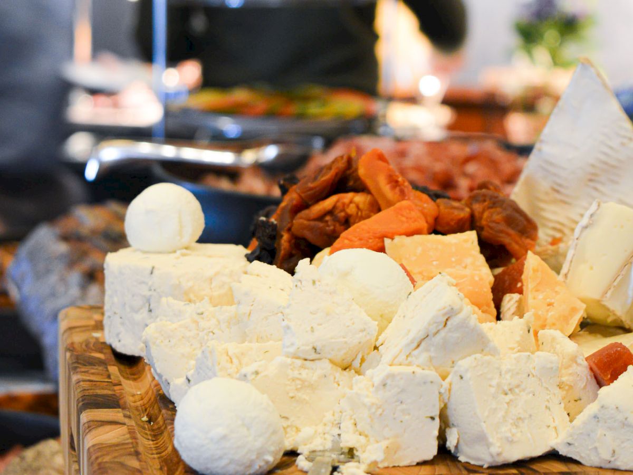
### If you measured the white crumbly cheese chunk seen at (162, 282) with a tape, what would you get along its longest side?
7.4 cm

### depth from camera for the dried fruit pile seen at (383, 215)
54.1 cm

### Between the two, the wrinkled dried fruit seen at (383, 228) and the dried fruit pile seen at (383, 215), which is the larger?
the dried fruit pile

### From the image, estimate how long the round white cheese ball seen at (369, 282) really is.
3.6 cm

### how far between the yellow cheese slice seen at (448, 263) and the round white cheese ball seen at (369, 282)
5.4 cm

